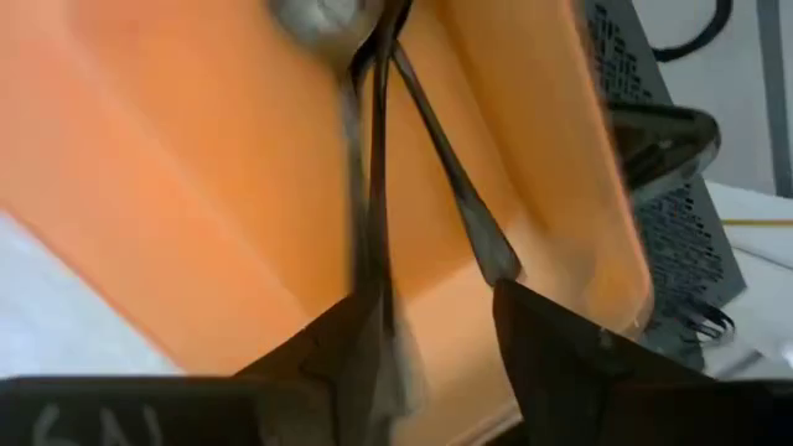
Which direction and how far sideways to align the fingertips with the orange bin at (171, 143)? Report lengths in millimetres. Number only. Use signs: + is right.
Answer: -89
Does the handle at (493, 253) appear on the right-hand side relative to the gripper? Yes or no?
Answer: Yes
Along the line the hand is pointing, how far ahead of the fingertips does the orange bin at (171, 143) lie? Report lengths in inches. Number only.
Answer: 1.7
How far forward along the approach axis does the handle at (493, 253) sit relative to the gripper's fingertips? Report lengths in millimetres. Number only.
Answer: 66
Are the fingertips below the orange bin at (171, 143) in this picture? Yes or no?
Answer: Yes
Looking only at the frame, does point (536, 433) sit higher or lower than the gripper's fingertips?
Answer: Lower
